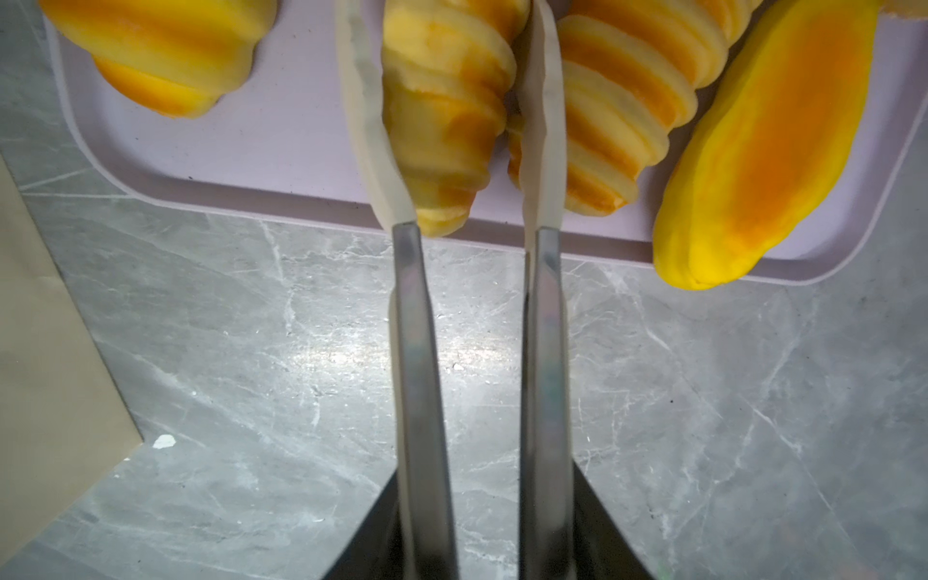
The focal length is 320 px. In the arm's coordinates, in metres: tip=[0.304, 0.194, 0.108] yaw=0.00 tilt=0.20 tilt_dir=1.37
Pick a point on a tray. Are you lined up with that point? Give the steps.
Tray: at (262, 160)
Going straight down, the gripper lands at: (474, 326)
Gap right in the picture ≈ -0.098 m
Gap up in the picture ≈ 0.084 m
Picture right, in the arm's axes = (cos(yaw), sin(yaw)) = (cos(0.00), sin(0.00)) = (1.000, 0.000)
Picture up, in the arm's axes = (-sin(yaw), cos(yaw)) = (0.000, 1.000)
Move = gap right × picture right + gap up × picture up = -0.098 × (1.000, 0.000) + 0.084 × (0.000, 1.000) = (-0.098, 0.084) m
Target = tip + move = (0.304, 0.194) + (-0.098, 0.084) = (0.206, 0.278) m
Distance to move = √((-0.098)² + 0.084²) = 0.129 m
Lined up (within 0.02 m)? 0.129 ≥ 0.02, so no
